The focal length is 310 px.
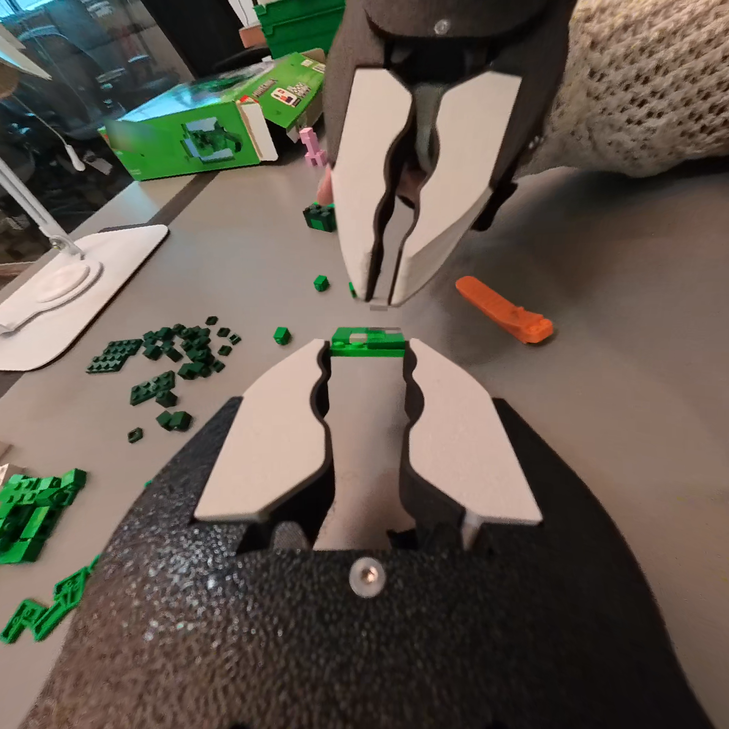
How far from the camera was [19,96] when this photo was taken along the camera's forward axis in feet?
7.670

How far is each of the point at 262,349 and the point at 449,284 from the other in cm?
14.8

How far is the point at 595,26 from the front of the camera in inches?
6.54

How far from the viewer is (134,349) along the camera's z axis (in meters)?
0.259

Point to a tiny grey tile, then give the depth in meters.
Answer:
(379, 307), 0.140 meters

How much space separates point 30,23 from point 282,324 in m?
4.482

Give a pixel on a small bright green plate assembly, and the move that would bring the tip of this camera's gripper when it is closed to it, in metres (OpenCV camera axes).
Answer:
[367, 341], offset (0.001, -0.001, -0.013)

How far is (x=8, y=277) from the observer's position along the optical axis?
2.124m

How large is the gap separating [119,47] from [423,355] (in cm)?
456.4

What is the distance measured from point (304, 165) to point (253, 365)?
0.337m

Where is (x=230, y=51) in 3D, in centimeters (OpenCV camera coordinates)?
(-52.8, -123.5, 120.7)

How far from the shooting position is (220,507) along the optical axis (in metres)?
0.063

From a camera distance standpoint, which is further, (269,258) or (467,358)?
(269,258)

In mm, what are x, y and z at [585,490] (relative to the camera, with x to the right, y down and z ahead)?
(49, 28, 68)

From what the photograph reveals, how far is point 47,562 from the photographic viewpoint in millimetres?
168

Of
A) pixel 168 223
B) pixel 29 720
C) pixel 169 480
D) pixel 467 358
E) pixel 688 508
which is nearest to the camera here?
pixel 29 720

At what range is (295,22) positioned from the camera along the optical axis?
1.850 ft

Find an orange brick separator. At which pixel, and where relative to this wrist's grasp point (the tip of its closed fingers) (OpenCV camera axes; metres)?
[508, 311], offset (0.090, -0.024, 0.048)

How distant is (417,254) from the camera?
0.119 metres

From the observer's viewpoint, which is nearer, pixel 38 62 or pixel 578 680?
pixel 578 680

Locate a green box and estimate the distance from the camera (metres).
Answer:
[205, 130], 0.432 metres
